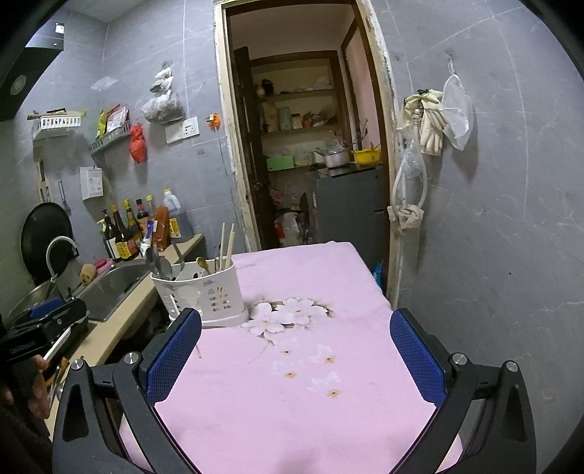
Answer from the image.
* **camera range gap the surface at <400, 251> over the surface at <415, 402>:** 84.4 cm
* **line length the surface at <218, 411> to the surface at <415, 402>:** 27.7 cm
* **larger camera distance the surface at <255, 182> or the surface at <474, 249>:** the surface at <255, 182>
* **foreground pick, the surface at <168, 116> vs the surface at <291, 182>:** the surface at <168, 116>
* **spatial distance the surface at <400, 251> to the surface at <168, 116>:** 128.3 cm
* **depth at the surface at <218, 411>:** 24.7 cm
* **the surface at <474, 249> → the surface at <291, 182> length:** 180.3 cm
